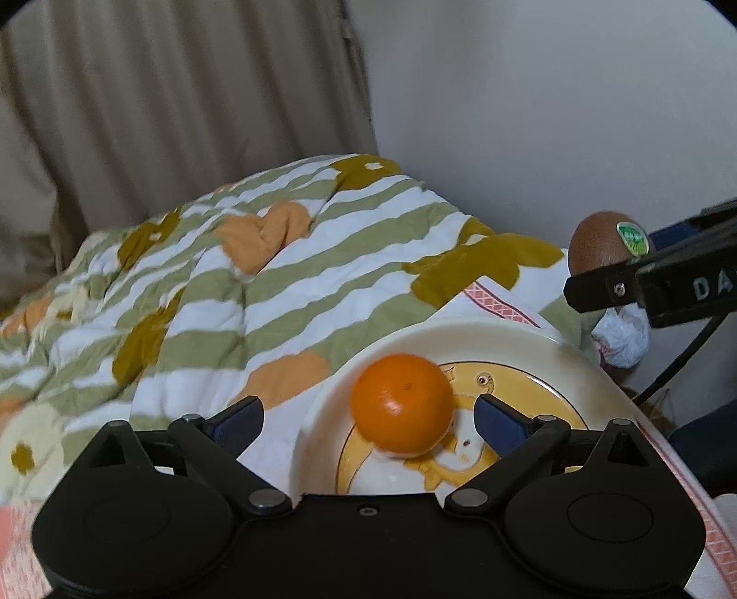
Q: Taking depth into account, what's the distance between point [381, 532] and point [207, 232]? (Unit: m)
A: 0.843 m
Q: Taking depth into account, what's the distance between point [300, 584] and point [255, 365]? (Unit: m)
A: 0.481 m
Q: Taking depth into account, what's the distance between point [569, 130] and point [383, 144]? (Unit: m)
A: 0.732 m
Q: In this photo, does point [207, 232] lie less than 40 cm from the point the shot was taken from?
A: No
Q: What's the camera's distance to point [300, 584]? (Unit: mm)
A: 40 mm
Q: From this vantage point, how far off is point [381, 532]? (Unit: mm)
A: 53 mm
